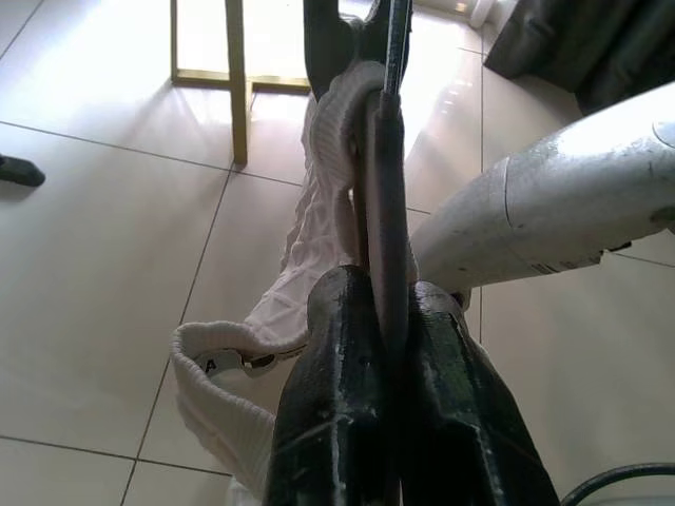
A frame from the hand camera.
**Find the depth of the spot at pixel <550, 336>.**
84.3 cm

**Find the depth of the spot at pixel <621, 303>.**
90.1 cm

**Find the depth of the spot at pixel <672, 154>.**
25.0 cm

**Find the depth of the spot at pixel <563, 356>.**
83.2 cm

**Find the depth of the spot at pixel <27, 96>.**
90.4 cm

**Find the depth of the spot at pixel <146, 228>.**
82.4 cm

